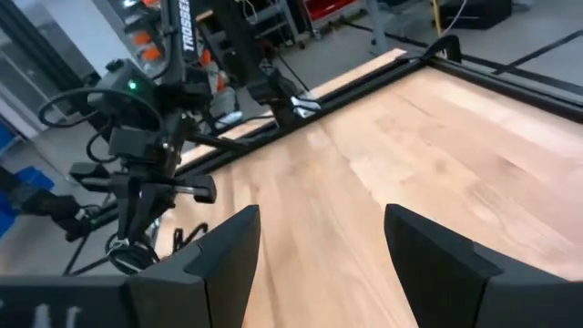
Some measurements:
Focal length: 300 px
Nearer to camera: point column 566, row 30, or point column 337, row 174? Use a full sentence. Answer: Looking at point column 566, row 30 and point column 337, row 174, what sits nearer the lens is point column 337, row 174.
Please identify which of point column 175, row 121 and point column 163, row 266 is nearest the camera. Use a full sentence. Answer: Comparing point column 175, row 121 with point column 163, row 266, the nearer to the camera is point column 163, row 266.
Which has more distance from the camera: point column 363, row 303 or point column 528, row 61? Use a full sentence. Answer: For point column 528, row 61 versus point column 363, row 303, the deeper object is point column 528, row 61.
distance point column 91, row 35 and point column 337, row 174
Use a full sentence. Answer: In the real scene, point column 91, row 35 and point column 337, row 174 are separated by 467.5 centimeters, point to point.
Measure point column 566, row 30 to point column 528, row 61, straight line. Use a full sentence. Answer: distance from point column 566, row 30 to point column 528, row 61 is roughly 39.1 centimeters
If I drew a straight line from point column 175, row 121 to point column 163, row 266, how long would it be? Use a full sentence. Answer: distance from point column 175, row 121 to point column 163, row 266 is roughly 37.4 centimeters
